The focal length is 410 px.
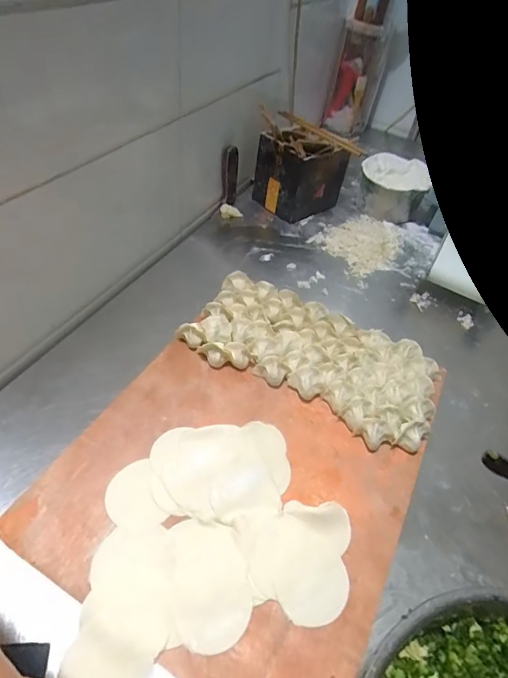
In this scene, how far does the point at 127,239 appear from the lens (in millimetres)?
625

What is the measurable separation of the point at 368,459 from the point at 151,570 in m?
0.266

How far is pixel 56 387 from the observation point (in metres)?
0.517

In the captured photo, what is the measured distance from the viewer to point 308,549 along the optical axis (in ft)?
1.355

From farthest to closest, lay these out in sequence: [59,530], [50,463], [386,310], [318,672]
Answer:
1. [386,310]
2. [50,463]
3. [59,530]
4. [318,672]

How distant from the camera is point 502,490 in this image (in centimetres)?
50.7

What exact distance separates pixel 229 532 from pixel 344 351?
0.919 feet

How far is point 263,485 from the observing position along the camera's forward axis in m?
0.442

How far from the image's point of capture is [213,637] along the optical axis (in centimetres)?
35.9

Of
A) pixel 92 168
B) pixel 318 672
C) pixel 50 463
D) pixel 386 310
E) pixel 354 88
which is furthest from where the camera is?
pixel 354 88

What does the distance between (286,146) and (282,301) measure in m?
0.323

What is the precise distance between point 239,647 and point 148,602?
3.49 inches

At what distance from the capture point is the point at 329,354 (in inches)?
22.55

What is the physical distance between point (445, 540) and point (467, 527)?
0.134 feet

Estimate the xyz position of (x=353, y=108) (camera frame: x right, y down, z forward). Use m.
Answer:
(0.269, -0.626, 1.113)

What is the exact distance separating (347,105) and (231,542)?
44.35 inches

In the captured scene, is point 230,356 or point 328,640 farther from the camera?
point 230,356

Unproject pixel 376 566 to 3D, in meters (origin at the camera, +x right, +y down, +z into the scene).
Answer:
(0.123, 0.229, 0.412)

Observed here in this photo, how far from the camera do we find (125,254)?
636mm

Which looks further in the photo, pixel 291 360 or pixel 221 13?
pixel 221 13

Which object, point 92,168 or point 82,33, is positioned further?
point 92,168

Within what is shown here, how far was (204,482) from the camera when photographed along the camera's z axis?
17.20 inches

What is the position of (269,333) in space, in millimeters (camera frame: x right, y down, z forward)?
(21, -8, 571)
